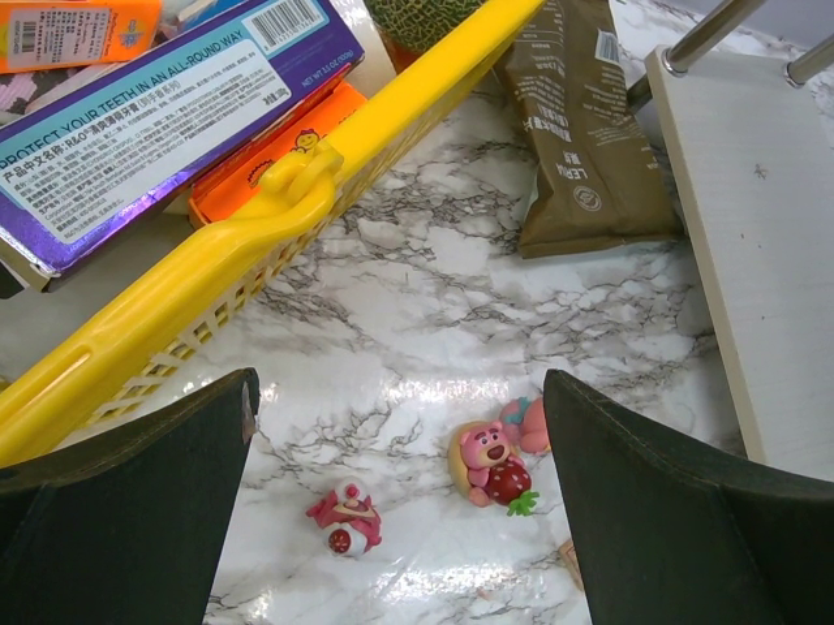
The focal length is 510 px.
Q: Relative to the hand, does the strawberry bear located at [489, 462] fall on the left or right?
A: Right.
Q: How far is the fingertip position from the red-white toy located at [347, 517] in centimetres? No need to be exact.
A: 20 cm.
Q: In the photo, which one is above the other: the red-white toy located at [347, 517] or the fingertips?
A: The fingertips.
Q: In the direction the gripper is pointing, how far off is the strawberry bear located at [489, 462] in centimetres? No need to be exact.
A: 7 cm.
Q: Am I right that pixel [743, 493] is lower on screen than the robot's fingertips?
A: Yes.
